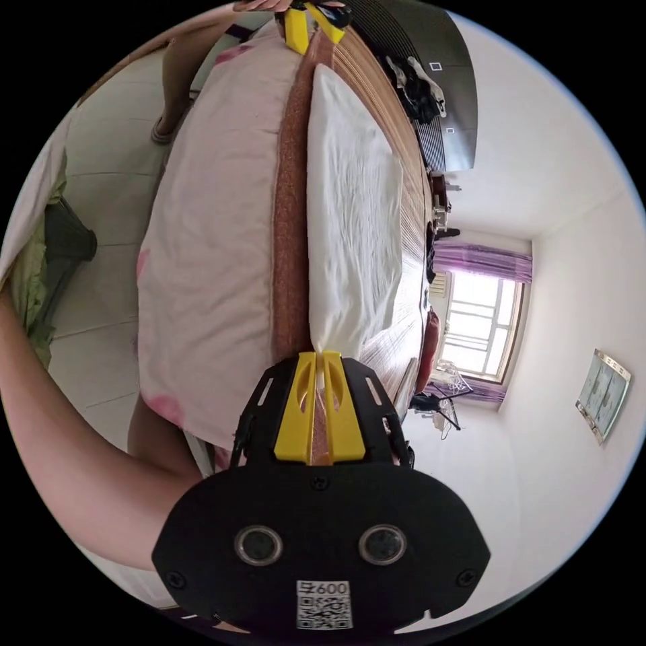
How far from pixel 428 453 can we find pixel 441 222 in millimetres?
3440

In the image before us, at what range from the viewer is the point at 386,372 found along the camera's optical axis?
0.522 metres

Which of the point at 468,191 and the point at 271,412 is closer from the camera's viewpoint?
the point at 271,412

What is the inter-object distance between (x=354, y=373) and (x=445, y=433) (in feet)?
10.952

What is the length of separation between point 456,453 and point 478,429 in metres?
0.919

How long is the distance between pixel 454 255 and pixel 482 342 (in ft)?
6.479

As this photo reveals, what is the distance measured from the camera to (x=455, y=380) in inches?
106.26

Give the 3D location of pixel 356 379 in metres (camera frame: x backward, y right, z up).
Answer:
(-0.093, 0.017, -0.024)

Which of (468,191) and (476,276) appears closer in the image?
(468,191)

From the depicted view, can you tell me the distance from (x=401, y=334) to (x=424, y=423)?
3.391 meters

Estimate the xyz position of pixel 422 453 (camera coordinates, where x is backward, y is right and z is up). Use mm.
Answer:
(-2409, 1599, -1947)

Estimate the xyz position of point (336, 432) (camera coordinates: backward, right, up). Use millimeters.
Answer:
(-67, 5, -39)

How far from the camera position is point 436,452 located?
238.3cm

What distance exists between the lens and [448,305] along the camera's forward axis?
3.583m

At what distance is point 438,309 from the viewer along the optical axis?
12.194 feet

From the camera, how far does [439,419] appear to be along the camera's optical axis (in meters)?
2.450

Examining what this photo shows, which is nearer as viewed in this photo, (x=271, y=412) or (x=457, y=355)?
(x=271, y=412)

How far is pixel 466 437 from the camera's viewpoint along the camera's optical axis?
254.7 cm

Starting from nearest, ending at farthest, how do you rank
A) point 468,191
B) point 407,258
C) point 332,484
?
point 332,484
point 407,258
point 468,191

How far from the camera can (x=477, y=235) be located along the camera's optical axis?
280.5 centimetres

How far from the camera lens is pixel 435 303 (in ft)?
12.214

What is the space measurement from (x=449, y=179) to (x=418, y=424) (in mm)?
3920

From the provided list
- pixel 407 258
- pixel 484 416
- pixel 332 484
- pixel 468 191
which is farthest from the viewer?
pixel 484 416
